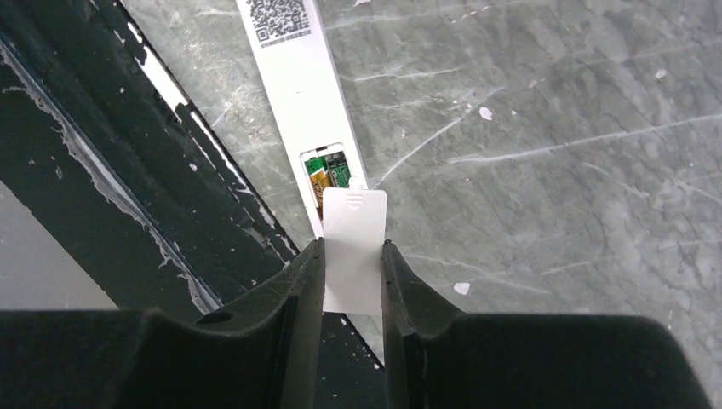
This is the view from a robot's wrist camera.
The photo places the spot at (369, 211) at a depth of 13.9 centimeters.
The spot at (65, 206) has a depth from the camera of 21.3 centimeters.
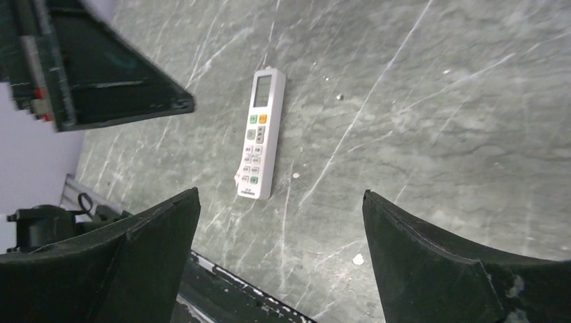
The photo places the spot at (23, 161) at a depth of 60.3 centimeters.
The spot at (105, 151) has a depth from the camera of 58.8 centimeters.
